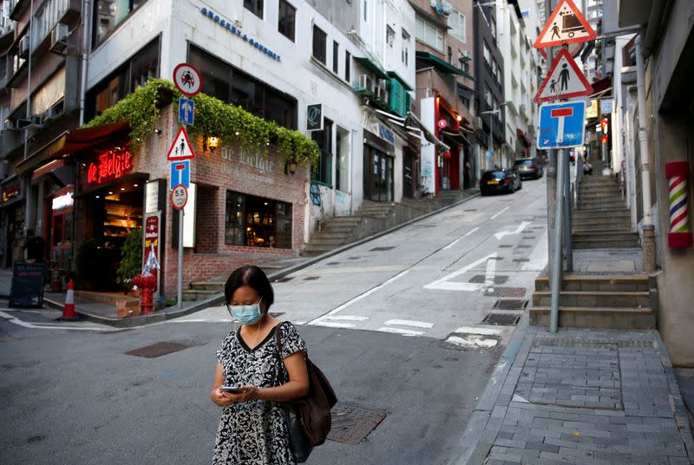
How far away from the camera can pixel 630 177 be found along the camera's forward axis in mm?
13500

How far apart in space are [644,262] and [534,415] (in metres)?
4.28

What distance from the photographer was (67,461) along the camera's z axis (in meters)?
3.87

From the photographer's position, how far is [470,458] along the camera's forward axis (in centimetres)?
362

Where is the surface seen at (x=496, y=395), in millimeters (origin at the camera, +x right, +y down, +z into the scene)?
(1431, 1556, 4844)

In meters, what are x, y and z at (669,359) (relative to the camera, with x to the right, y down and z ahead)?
(3.46, 1.37, 5.44)

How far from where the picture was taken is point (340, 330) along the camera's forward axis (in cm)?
773

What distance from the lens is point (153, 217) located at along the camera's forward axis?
1238 centimetres

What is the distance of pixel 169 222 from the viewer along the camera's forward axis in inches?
485

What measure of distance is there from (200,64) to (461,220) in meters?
12.4

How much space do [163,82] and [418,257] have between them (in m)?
8.12

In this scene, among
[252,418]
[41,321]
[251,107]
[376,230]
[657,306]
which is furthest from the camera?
[376,230]

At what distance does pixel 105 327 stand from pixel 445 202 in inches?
860

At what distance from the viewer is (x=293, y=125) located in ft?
59.0

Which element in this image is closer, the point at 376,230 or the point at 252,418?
the point at 252,418

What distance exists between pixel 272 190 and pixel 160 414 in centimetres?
1185

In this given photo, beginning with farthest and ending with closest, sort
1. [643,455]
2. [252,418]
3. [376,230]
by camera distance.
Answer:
[376,230], [643,455], [252,418]

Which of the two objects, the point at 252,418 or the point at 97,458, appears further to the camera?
the point at 97,458

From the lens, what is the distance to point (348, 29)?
22812 mm

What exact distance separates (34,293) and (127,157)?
14.0 ft

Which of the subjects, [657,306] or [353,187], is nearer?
[657,306]

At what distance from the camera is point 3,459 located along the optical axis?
3.94 meters

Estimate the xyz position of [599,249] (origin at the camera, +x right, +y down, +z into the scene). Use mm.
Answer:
(5840, 391, 11695)
